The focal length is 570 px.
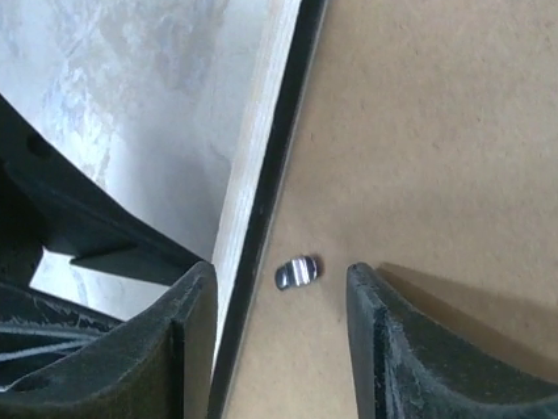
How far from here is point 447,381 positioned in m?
0.07

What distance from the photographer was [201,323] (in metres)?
0.12

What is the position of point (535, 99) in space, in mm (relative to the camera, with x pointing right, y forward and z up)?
(53, 117, 23)

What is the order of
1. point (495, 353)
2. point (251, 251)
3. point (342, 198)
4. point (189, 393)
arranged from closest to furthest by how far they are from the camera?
1. point (189, 393)
2. point (495, 353)
3. point (342, 198)
4. point (251, 251)

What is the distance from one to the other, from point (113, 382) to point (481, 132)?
9.4 centimetres

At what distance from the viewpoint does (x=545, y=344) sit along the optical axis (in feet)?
0.39

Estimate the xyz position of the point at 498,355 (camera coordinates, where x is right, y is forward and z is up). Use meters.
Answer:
(0.049, 0.125, -0.032)

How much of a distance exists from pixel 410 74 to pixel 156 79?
151 mm

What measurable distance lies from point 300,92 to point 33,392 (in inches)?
4.67

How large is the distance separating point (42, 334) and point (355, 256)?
4.05 inches

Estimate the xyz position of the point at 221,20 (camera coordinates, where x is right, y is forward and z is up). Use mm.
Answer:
(-22, 217, 72)

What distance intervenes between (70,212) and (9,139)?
1.19 inches

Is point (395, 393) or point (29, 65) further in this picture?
point (29, 65)

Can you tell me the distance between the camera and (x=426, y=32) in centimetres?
13.5

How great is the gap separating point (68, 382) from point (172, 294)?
4.5 centimetres

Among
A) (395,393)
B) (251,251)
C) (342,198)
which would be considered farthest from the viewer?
(251,251)

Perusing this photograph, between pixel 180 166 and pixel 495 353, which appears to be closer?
pixel 495 353

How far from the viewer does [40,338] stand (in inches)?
7.36

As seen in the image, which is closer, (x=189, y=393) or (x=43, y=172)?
(x=189, y=393)

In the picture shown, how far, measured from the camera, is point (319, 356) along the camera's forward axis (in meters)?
0.17

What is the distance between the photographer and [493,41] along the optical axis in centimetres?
12.3

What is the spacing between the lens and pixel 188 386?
0.331ft

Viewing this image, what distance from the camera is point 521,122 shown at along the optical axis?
0.12 m
